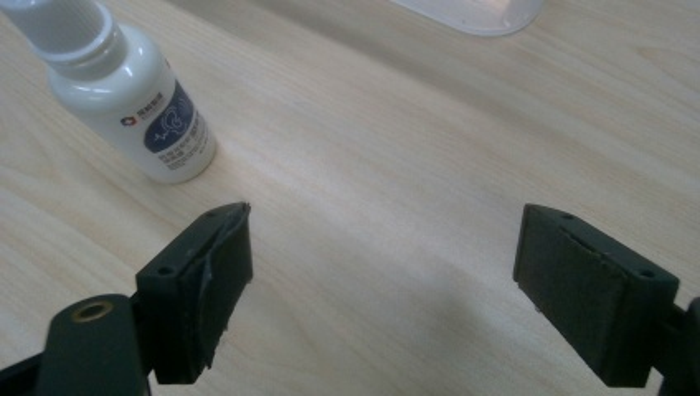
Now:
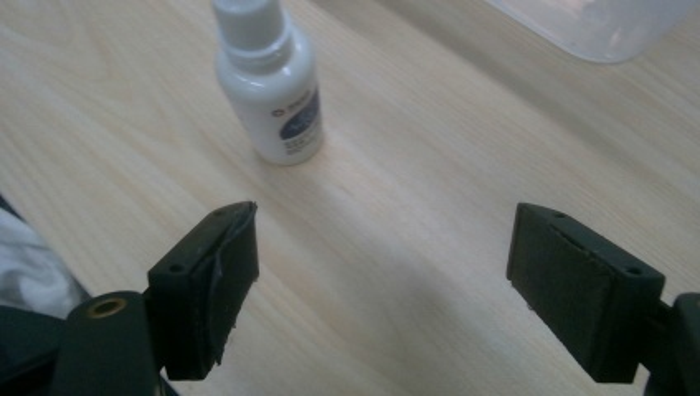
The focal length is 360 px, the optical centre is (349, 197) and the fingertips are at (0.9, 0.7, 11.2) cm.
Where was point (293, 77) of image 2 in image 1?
[137, 77]
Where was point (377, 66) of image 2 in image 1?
[269, 69]
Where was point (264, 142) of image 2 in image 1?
[139, 159]
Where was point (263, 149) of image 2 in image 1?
[145, 168]
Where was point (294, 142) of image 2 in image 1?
[170, 155]
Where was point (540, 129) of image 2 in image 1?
[442, 108]
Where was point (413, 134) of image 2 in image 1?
[310, 132]
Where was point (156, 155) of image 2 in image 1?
[35, 193]
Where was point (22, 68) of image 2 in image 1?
out of view
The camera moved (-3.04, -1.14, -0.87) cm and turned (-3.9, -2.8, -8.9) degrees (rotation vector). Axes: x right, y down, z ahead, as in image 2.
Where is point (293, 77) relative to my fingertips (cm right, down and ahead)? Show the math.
In image 1: (137, 77)
Lens distortion: small
With the camera's turn undone = (137, 77) rotated by (3.9, 2.8, 8.9) degrees = (177, 22)
Disparity in x = 177 - 293 = -116 px
Pixels from centre = 177 - 349 = -172 px
Depth = (focal length * move right - pixels from centre * move ahead) / disparity = (360 * (-3.04) - (-172) * (-0.87)) / (-116) = (-1094.4 - 149.64) / (-116) = -1244.04 / (-116) = 10.7 cm
Right of the camera = (x - centre x) * depth / focal length = (293 - 349) * 10.7 / 360 = -1.7 cm
Down from the camera = (y - centre y) * depth / focal length = (77 - 197) * 10.7 / 360 = -3.6 cm
From the fingertips = (right, down, depth) - fingertips = (-1.7, -3.6, 10.7) - (0.9, 0.7, 11.2) = (-2.6, -4.3, -0.5) cm
If I closed now, would that point be between the fingertips? no
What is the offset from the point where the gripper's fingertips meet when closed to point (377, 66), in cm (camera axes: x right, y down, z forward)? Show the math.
In image 1: (269, 69)
Lens distortion: small
With the camera's turn undone = (269, 69) rotated by (3.9, 2.8, 8.9) degrees = (308, 32)
Disparity in x = 308 - 377 = -69 px
Pixels from centre = 308 - 349 = -41 px
Depth = (focal length * move right - pixels from centre * move ahead) / disparity = (360 * (-3.04) - (-41) * (-0.87)) / (-69) = (-1094.4 - 35.67) / (-69) = -1130.07 / (-69) = 16.4 cm
Right of the camera = (x - centre x) * depth / focal length = (377 - 349) * 16.4 / 360 = 1.3 cm
Down from the camera = (y - centre y) * depth / focal length = (66 - 197) * 16.4 / 360 = -6.0 cm
From the fingertips = (right, down, depth) - fingertips = (1.3, -6.0, 16.4) - (0.9, 0.7, 11.2) = (0.4, -6.7, 5.2) cm
If I closed now, would that point be between the fingertips? no
